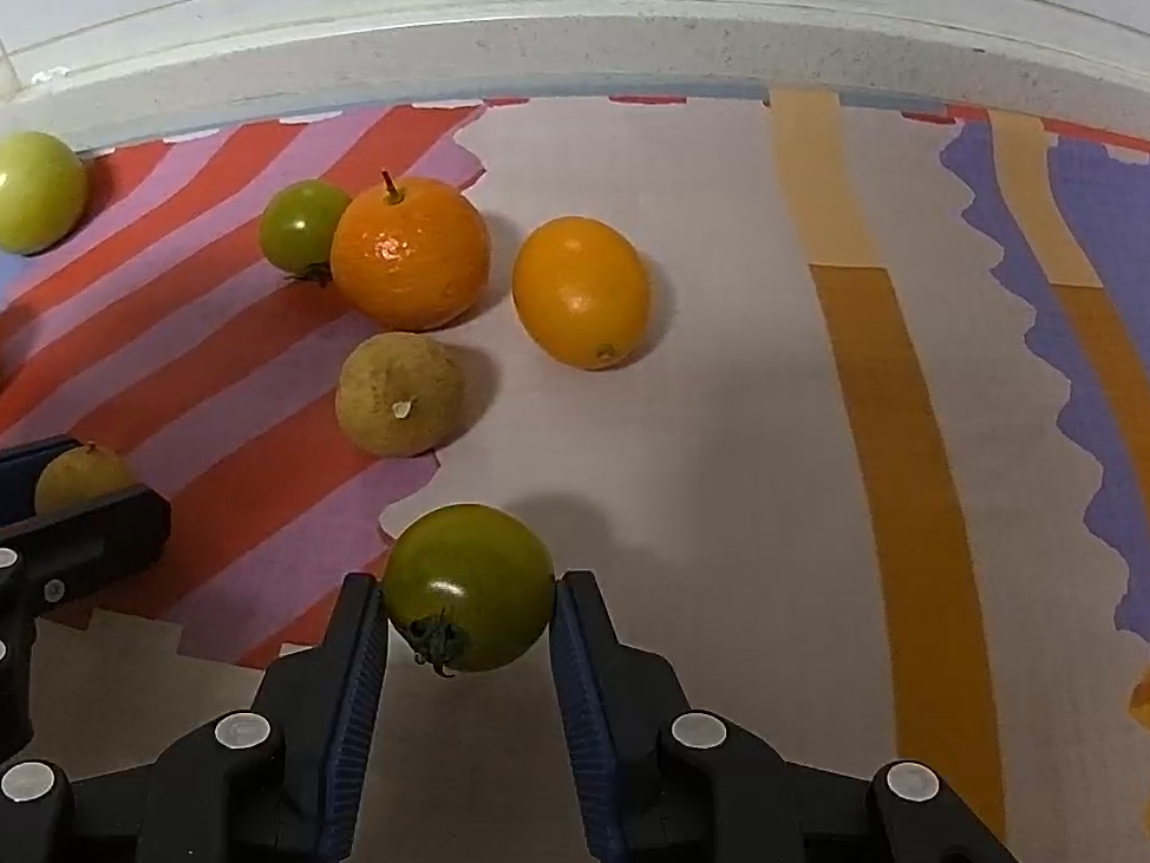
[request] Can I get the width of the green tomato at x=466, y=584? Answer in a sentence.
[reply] The green tomato at x=466, y=584 is approximately 2.6 cm in width.
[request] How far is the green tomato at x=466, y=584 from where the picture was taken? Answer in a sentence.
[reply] The green tomato at x=466, y=584 lies at roughly 10.7 cm from the camera.
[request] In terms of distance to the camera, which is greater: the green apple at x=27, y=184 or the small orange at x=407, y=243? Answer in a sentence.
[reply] Measured from the camera, the farther of the green apple at x=27, y=184 and the small orange at x=407, y=243 is the green apple.
